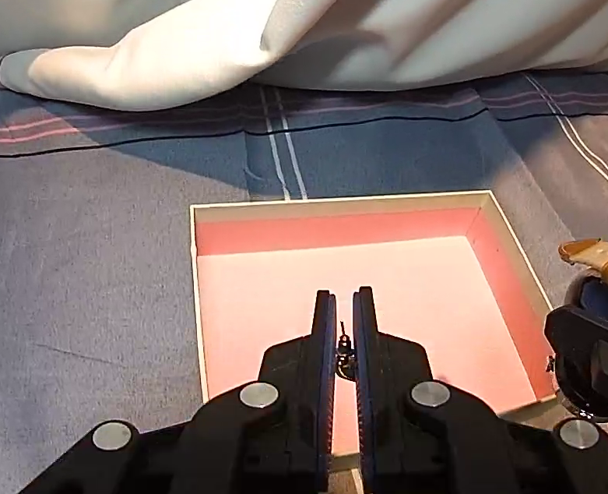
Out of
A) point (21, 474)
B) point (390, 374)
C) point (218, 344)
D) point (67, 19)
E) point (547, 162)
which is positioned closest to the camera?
point (390, 374)

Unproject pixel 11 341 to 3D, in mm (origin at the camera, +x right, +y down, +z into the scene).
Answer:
(-180, 64, 252)

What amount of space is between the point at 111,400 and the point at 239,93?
281 mm

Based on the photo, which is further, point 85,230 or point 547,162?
point 547,162

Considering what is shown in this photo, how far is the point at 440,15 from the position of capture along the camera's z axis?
294 mm

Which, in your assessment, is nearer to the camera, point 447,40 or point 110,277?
point 110,277

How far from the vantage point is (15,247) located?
292 mm

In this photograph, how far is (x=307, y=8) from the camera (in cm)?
21.7

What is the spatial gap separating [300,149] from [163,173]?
11.1 cm

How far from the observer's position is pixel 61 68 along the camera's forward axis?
1.053 feet

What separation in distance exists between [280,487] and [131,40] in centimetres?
31.5

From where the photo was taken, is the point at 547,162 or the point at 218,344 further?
the point at 547,162

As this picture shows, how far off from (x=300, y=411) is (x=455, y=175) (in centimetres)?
33.6

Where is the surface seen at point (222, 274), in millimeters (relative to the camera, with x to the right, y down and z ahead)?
(-52, 18, 305)

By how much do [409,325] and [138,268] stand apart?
0.582 feet

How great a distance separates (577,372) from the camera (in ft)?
0.43

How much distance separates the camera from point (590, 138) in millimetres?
434

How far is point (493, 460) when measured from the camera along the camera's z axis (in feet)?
0.22

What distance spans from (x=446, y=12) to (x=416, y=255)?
174mm

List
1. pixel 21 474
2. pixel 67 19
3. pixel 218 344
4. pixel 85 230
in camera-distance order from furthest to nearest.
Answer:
pixel 67 19 → pixel 85 230 → pixel 218 344 → pixel 21 474

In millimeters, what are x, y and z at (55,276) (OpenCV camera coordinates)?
(-163, 24, 284)

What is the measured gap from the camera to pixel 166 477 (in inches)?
2.92

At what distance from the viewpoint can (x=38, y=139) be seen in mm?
352
